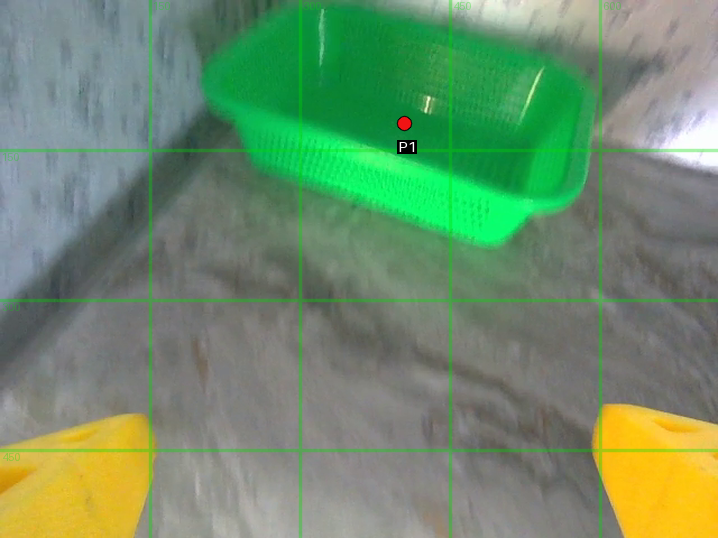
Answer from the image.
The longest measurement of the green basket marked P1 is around 37.4 centimetres.
